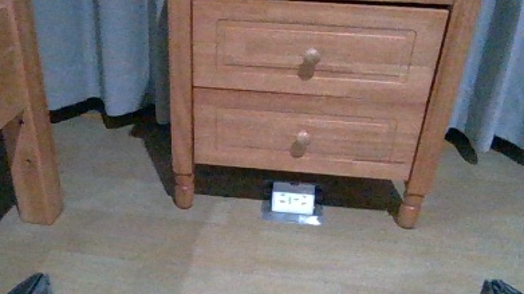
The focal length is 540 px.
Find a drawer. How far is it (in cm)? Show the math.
Position in the image: (374, 53)
Edges: (193, 42), (437, 57)
Size in pixels = sqrt((437 - 193)^2 + (57 - 42)^2) = 244 px
Actual size: about 36.4 cm
Depth = focal length * actual size / size in pixels = 540 * 36.4 / 244 = 80.6 cm
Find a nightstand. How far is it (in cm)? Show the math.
Position in the image: (320, 32)
Edges: (170, 47), (459, 73)
Size in pixels = sqrt((459 - 170)^2 + (73 - 47)^2) = 290 px
Actual size: about 43.7 cm
Depth = focal length * actual size / size in pixels = 540 * 43.7 / 290 = 81.4 cm
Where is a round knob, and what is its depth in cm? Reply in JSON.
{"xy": [303, 137], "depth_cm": 87.6}
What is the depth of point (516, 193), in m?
1.094
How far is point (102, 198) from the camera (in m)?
1.070
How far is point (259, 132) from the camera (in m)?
0.894
